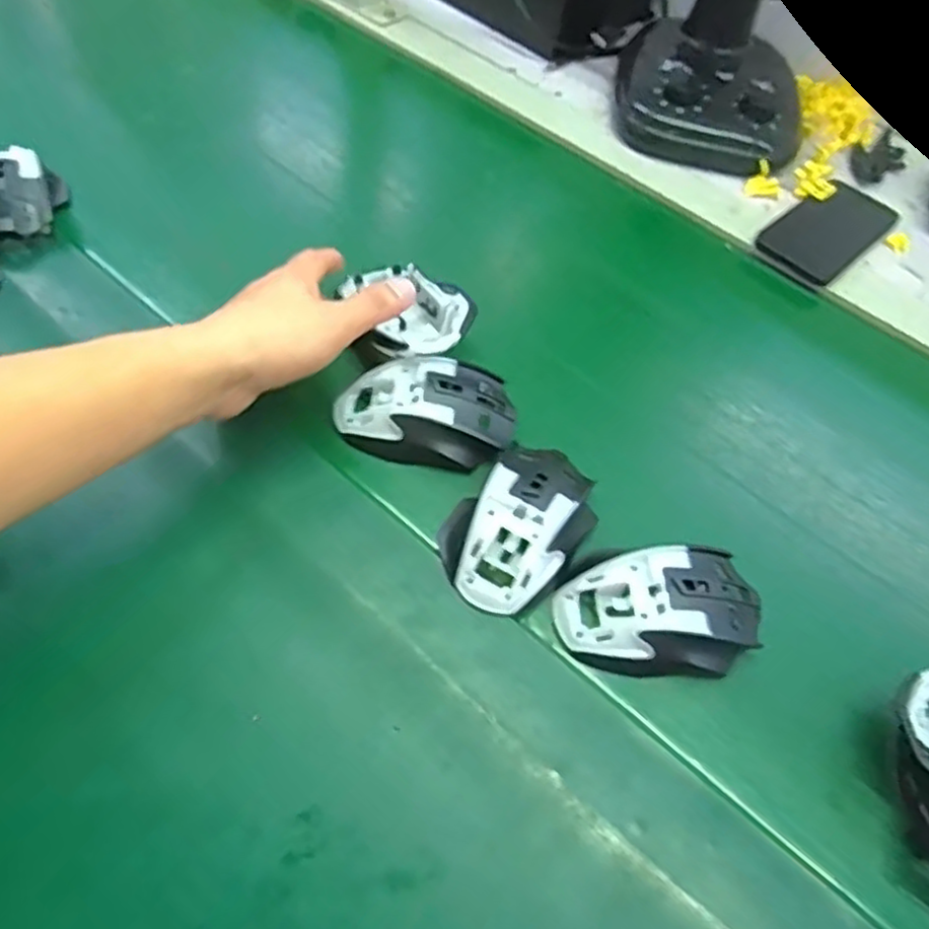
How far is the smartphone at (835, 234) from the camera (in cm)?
63.7
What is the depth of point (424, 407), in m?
0.46
